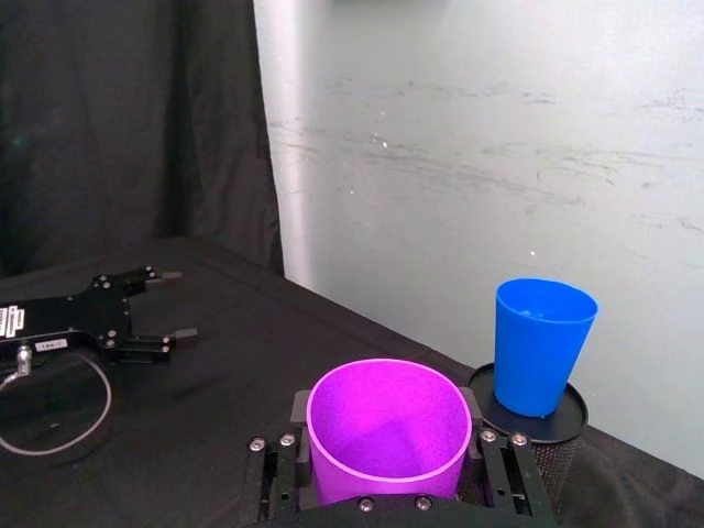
Q1. Judge whether the spot at (442, 108) lies more than 300 millimeters away from the camera.
A1. yep

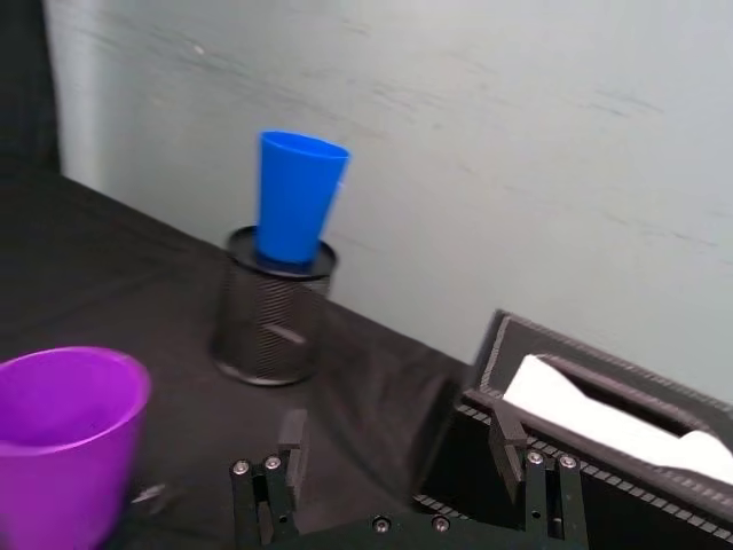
Q2. Judge whether the blue cup at pixel (296, 198) lies more than 500 millimeters away from the camera.
A2. nope

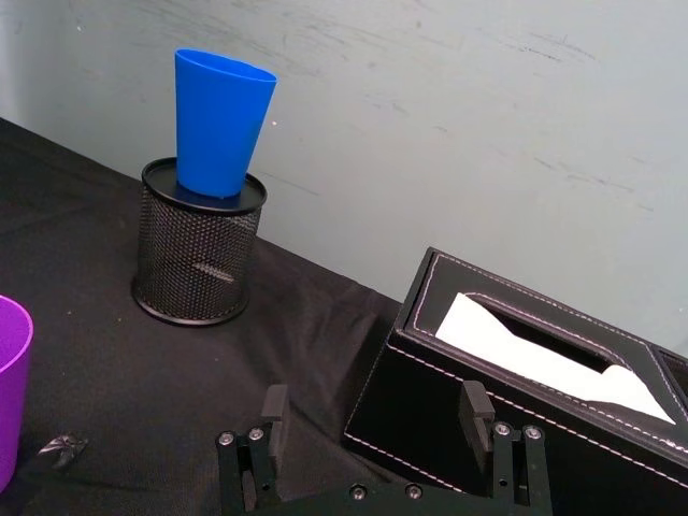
Q3. Judge whether the table at pixel (161, 398) lies more than 150 millimeters away from the camera.
A3. yep

